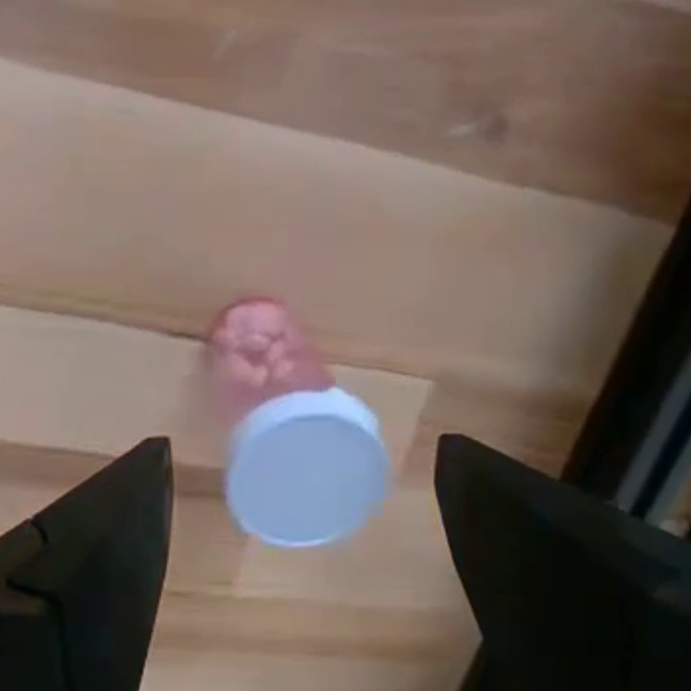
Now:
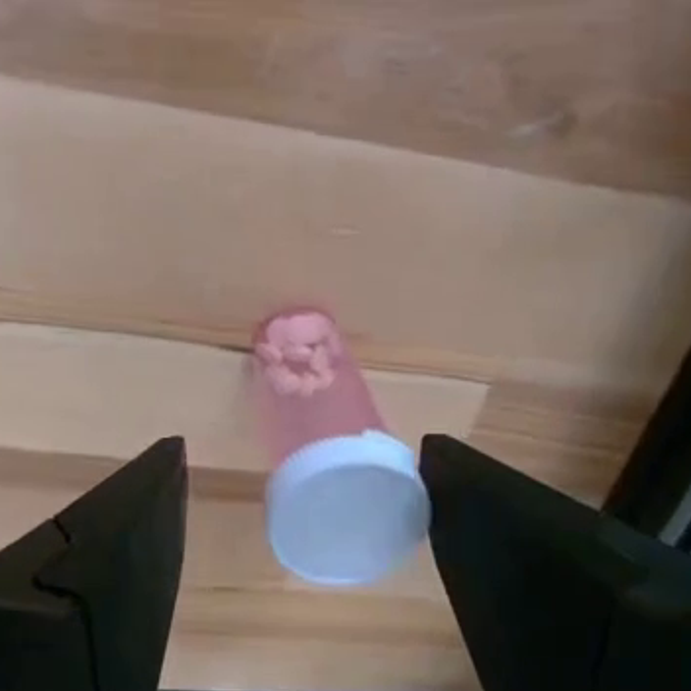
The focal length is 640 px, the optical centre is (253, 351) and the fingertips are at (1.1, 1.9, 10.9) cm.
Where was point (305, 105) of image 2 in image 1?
[260, 96]
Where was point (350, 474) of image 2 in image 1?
[301, 423]
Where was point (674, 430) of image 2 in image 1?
[604, 432]
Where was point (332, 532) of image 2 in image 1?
[294, 490]
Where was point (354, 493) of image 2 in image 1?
[314, 445]
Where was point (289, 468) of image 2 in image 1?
[246, 423]
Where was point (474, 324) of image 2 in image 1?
[419, 319]
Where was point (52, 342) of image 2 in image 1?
[0, 323]
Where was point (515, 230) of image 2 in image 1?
[455, 228]
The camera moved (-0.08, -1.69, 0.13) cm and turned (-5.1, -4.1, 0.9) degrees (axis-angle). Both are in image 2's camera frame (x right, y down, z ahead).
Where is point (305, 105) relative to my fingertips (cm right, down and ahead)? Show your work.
Match in image 1: (260, 96)
Lens distortion: small
With the camera's turn undone = (260, 96) rotated by (5.1, 4.1, -0.9) degrees = (303, 26)
Parallax in y = 26 - 105 = -79 px
Pixels from centre = 26 - 351 = -325 px
Depth = (focal length * move down - pixels from centre * move ahead) / parallax = (640 * (-1.69) - (-325) * 0.13) / (-79) = (-1081.6 - (-42.25)) / (-79) = -1039.35 / (-79) = 13.2 cm
Right of the camera = (x - centre x) * depth / focal length = (305 - 253) * 13.2 / 640 = 1.1 cm
Down from the camera = (y - centre y) * depth / focal length = (105 - 351) * 13.2 / 640 = -5.1 cm
From the fingertips = (right, down, depth) - fingertips = (1.1, -5.1, 13.2) - (1.1, 1.9, 10.9) = (0.0, -7.0, 2.3) cm
Would closing now pinch that exact spot? no
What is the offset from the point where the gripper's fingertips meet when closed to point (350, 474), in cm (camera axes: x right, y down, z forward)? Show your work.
Match in image 1: (301, 423)
Lens distortion: small
With the camera's turn undone = (301, 423) rotated by (5.1, 4.1, -0.9) degrees = (348, 365)
Parallax in y = 365 - 474 = -109 px
Pixels from centre = 365 - 351 = 14 px
Depth = (focal length * move down - pixels from centre * move ahead) / parallax = (640 * (-1.69) - 14 * 0.13) / (-109) = (-1081.6 - 1.82) / (-109) = -1083.42 / (-109) = 9.9 cm
Right of the camera = (x - centre x) * depth / focal length = (350 - 253) * 9.9 / 640 = 1.5 cm
Down from the camera = (y - centre y) * depth / focal length = (474 - 351) * 9.9 / 640 = 1.9 cm
From the fingertips = (right, down, depth) - fingertips = (1.5, 1.9, 9.9) - (1.1, 1.9, 10.9) = (0.4, 0.0, -1.0) cm
Would closing now pinch that exact spot? yes
